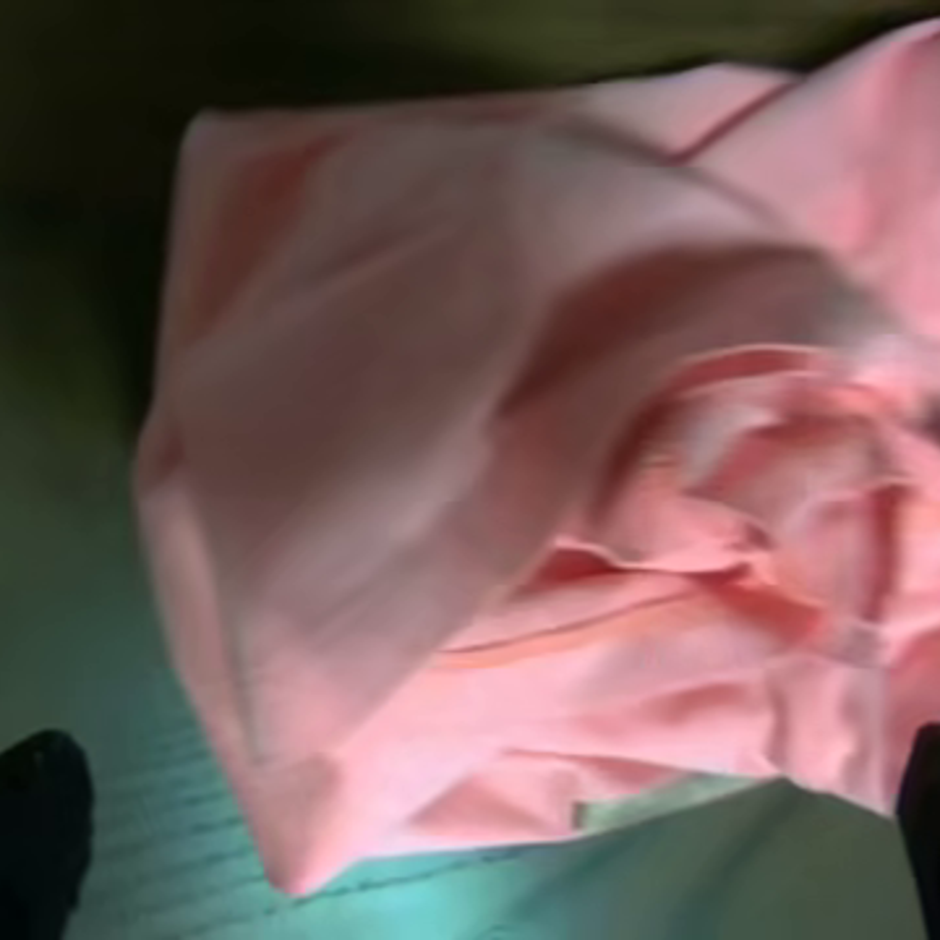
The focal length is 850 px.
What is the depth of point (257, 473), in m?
0.142
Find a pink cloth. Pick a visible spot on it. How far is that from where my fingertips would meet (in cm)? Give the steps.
Where the fingertips would meet: at (471, 771), depth ~ 9.5 cm
Pink cloth: at (729, 403), depth ~ 16.5 cm
Ahead = object depth - fingertip depth = 16.5 - 9.5 = 7.0 cm
Right of the fingertips ~ 4.9 cm
Down from the fingertips ~ -4.7 cm
Straight-line distance = sqrt(ahead**2 + right**2 + down**2) = sqrt(7.0**2 + 4.9**2 + (-4.7)**2) = 9.8 cm
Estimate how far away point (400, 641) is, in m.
0.146
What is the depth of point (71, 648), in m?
0.191
